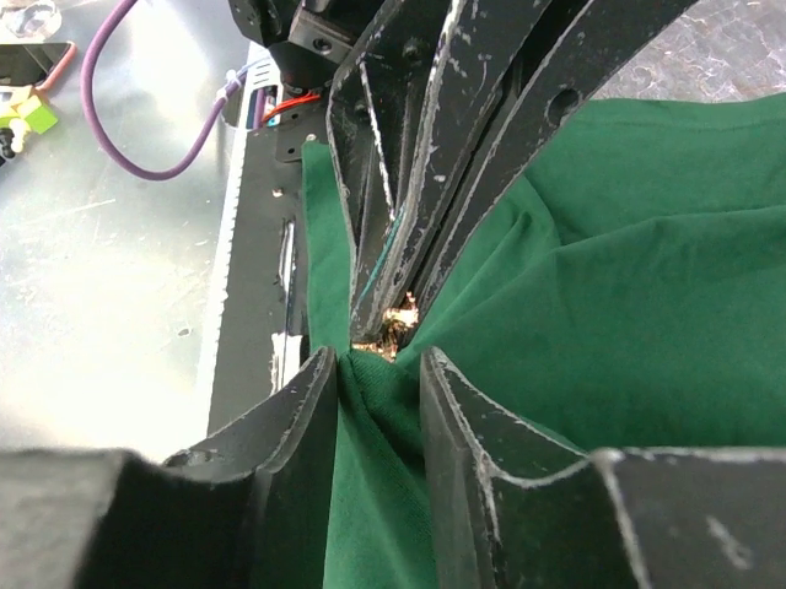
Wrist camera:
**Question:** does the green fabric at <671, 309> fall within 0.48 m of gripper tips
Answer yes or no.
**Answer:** yes

